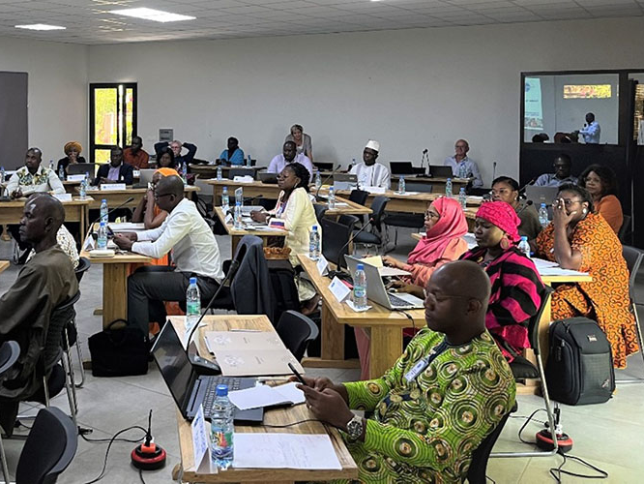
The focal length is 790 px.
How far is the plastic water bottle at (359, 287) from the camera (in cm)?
378.7
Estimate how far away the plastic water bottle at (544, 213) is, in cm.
722.7
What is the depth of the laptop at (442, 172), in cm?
1128.1
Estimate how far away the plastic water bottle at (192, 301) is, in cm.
409.4
